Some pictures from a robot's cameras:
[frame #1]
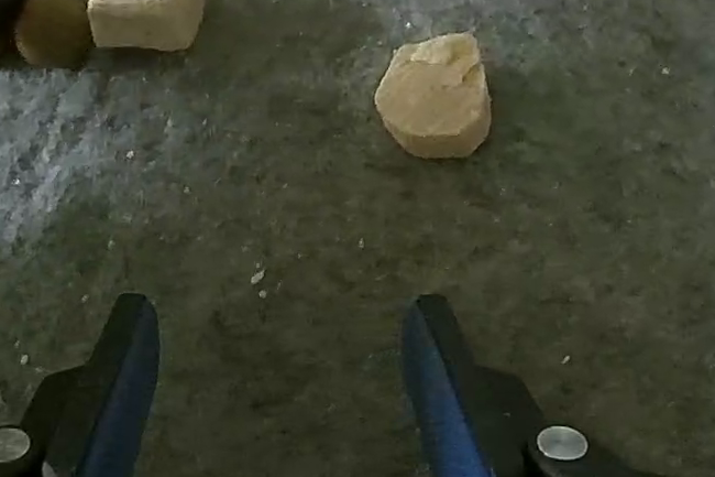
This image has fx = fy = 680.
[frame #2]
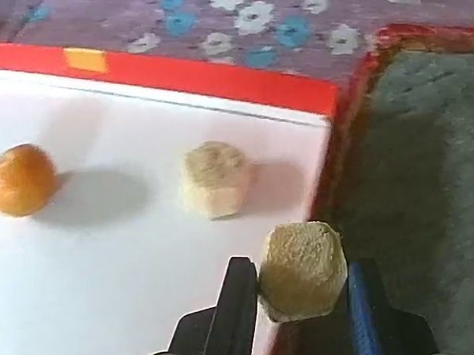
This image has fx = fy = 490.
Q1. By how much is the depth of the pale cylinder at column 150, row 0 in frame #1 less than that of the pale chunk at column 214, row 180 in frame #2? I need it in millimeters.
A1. 25 mm.

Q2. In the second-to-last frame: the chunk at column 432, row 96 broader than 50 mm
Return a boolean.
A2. False

